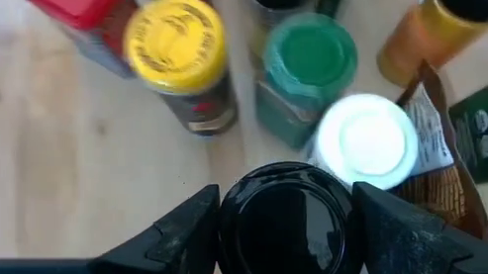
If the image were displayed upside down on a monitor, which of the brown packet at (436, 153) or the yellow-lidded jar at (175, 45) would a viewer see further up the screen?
the brown packet

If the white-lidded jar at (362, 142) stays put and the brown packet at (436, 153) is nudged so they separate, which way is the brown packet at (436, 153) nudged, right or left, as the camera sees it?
right

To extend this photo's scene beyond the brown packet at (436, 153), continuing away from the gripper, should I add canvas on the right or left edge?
right

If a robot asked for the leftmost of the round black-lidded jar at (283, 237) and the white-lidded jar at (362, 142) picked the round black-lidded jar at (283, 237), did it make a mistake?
no

